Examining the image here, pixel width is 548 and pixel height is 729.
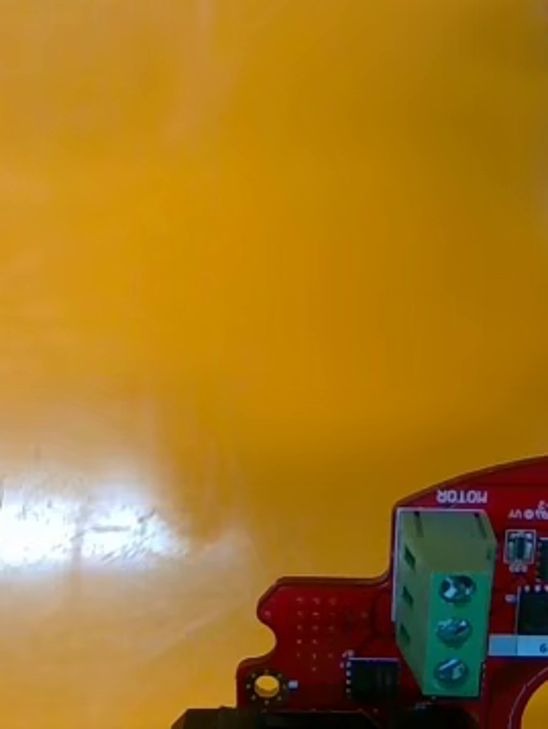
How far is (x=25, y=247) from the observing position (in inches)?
5.80

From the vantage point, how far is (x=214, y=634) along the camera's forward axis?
19.0 cm

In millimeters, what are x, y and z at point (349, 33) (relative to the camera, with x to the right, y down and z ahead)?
(13, -55, 131)

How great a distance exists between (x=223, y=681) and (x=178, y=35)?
0.479ft

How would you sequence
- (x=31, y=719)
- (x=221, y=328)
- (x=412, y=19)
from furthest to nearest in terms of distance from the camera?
1. (x=31, y=719)
2. (x=221, y=328)
3. (x=412, y=19)

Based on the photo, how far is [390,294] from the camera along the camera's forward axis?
0.497 feet

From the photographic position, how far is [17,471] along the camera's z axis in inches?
6.65

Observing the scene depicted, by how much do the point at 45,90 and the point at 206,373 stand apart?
0.06m

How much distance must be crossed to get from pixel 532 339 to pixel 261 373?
0.05m

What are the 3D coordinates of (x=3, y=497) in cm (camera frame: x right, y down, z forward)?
(-5.7, 2.8, 17.2)

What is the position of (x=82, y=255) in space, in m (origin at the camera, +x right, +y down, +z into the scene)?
(-0.035, -0.020, 0.148)

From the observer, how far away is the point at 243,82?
134 millimetres

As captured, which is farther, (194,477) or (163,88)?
(194,477)

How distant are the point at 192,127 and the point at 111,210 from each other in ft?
0.07

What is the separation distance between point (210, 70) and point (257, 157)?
16 mm

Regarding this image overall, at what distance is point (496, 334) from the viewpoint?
15.5 cm

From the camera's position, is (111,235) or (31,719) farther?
(31,719)

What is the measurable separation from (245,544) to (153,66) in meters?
0.10

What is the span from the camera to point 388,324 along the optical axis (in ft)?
0.51

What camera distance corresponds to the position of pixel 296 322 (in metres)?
0.15

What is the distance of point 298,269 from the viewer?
0.15 m

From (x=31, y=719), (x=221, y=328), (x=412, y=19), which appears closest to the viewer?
(x=412, y=19)

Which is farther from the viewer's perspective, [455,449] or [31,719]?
[31,719]
